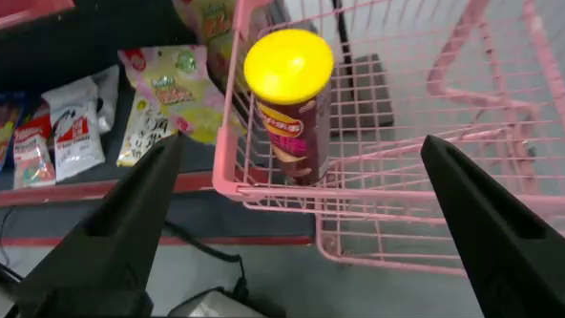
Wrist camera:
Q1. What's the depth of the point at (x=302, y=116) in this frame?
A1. 26.6 cm

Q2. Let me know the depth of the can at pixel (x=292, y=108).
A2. 25.3 cm

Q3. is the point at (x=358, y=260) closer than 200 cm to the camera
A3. yes

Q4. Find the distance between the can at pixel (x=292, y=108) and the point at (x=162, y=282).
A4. 101.5 cm

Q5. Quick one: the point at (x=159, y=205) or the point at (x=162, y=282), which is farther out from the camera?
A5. the point at (x=162, y=282)

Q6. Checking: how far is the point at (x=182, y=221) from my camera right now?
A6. 104.2 cm

